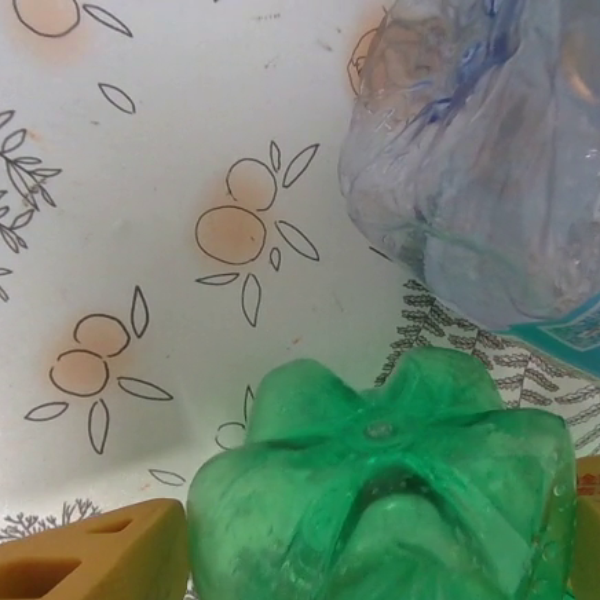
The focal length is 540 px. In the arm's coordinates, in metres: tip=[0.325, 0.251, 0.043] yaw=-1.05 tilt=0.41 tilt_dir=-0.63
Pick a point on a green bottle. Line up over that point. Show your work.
Green bottle: pixel (381, 593)
Spot straight below the gripper: (379, 526)
Gap right in the picture: about -0.008 m
Gap up in the picture: about 0.004 m
Picture right, in the arm's axes = (cos(yaw), sin(yaw)) = (cos(-1.05), sin(-1.05)) = (0.498, -0.867)
Picture up, in the arm's axes = (-sin(yaw), cos(yaw)) = (0.867, 0.498)
Move = gap right * picture right + gap up * picture up = -0.008 * (0.498, -0.867) + 0.004 * (0.867, 0.498) = (-0.001, 0.009) m
Goal = tip + move = (0.325, 0.251) + (-0.001, 0.009) = (0.324, 0.260) m
Length of the move = sqrt((-0.001)^2 + 0.009^2) = 0.009 m
Lined up already (within 0.02 m)? 0.009 < 0.02, so yes
